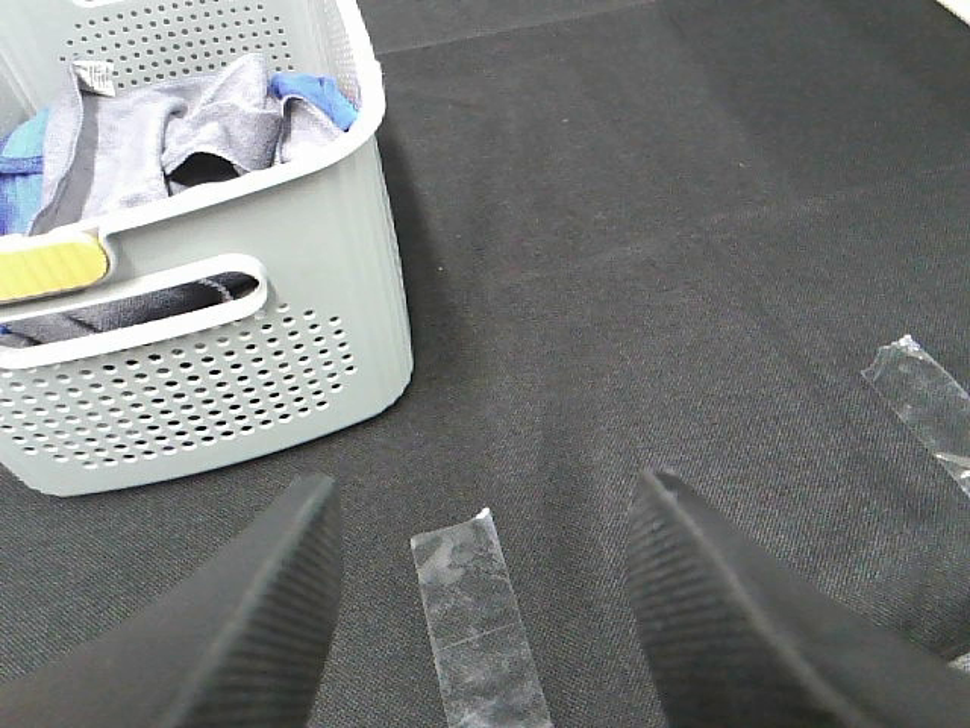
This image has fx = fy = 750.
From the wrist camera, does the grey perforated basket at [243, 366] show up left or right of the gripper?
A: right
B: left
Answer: B
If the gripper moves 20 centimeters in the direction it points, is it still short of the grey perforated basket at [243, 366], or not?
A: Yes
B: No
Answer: A
